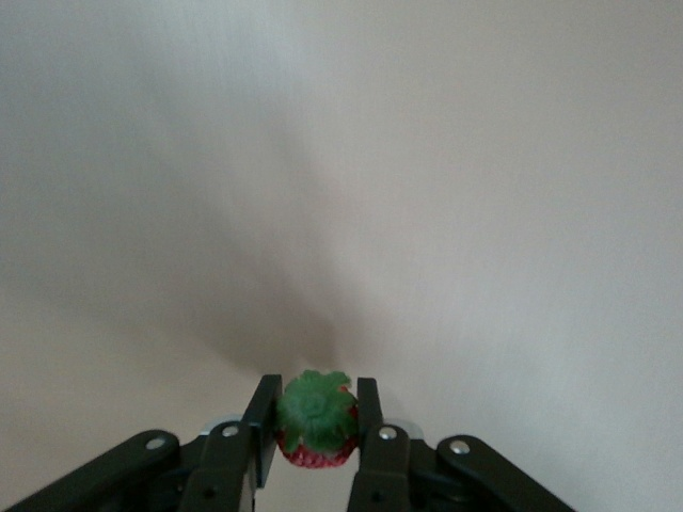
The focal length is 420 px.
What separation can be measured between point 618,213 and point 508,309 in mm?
61

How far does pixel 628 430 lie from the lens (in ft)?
0.607

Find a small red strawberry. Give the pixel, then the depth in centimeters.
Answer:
(316, 425), 12.6 centimeters

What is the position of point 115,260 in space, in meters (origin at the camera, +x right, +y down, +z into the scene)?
(-0.096, 0.000, 0.172)

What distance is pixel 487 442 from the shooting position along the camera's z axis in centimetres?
18.4

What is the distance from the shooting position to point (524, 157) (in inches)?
6.66

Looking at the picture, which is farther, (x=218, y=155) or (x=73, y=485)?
(x=218, y=155)

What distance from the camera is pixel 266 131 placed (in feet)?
0.548

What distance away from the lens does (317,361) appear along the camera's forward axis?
179 mm

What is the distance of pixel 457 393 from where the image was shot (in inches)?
7.14

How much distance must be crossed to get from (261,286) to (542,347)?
12.4 cm

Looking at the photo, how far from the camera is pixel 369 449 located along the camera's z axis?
0.110m

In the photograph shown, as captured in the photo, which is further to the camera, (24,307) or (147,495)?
(24,307)

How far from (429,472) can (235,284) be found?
0.346 ft

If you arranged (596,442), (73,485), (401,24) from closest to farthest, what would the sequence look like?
(73,485)
(401,24)
(596,442)

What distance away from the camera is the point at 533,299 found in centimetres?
17.7

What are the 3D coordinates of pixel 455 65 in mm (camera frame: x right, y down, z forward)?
(44, -78, 165)

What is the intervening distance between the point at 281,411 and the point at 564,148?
0.493 feet
